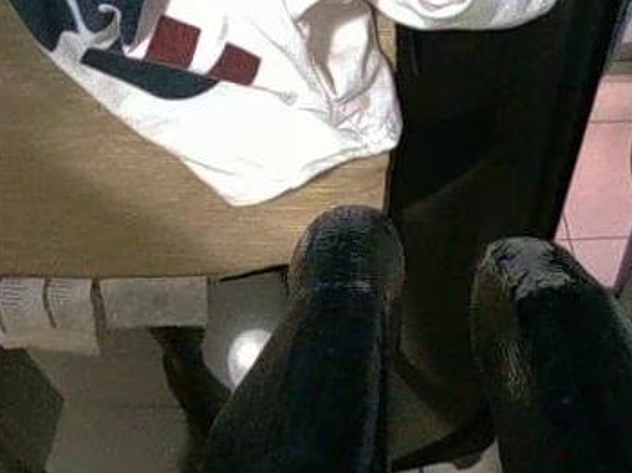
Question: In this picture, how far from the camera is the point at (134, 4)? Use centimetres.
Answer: 27.0 centimeters

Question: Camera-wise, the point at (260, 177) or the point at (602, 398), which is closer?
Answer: the point at (602, 398)

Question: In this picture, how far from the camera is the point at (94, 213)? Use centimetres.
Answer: 43.4 centimeters

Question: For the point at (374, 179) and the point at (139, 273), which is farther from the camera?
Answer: the point at (139, 273)

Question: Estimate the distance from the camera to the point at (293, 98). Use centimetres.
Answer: 32.1 centimeters

